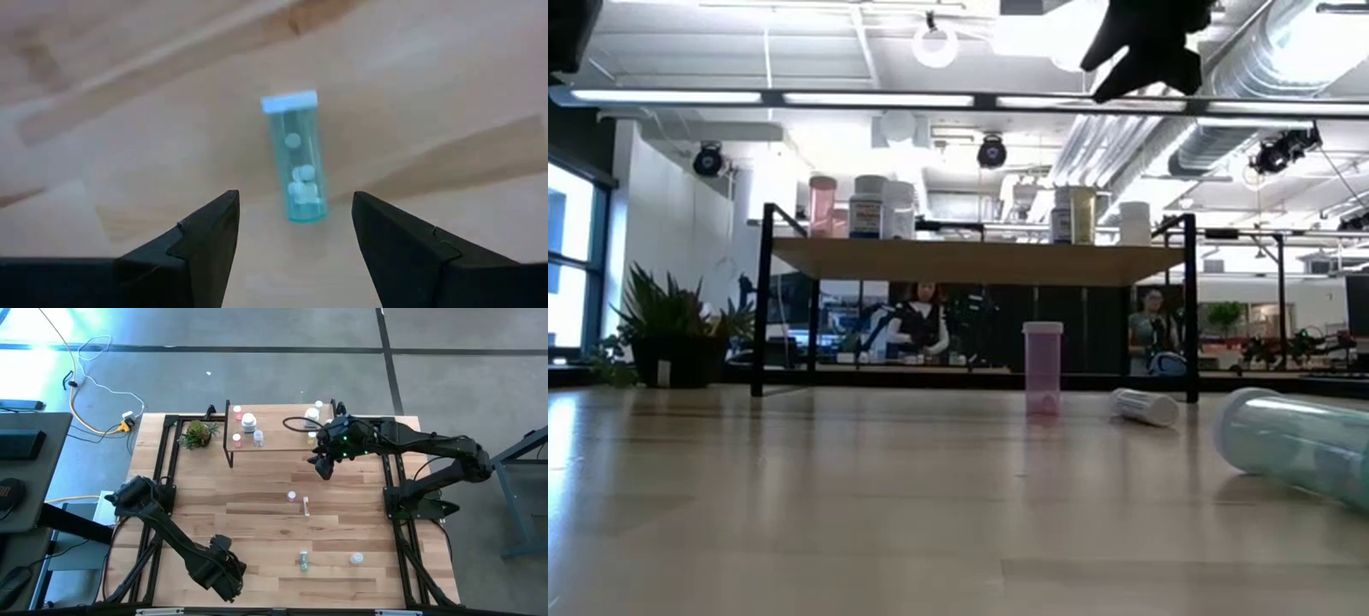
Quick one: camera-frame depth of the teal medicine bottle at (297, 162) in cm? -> The teal medicine bottle at (297, 162) sits about 15 cm away.
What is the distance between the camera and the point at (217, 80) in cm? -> About 15 cm from the camera.
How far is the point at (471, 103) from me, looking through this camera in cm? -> It's roughly 14 cm from the lens.
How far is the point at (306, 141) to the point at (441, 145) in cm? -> 7 cm
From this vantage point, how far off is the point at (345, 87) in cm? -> It's about 15 cm away.
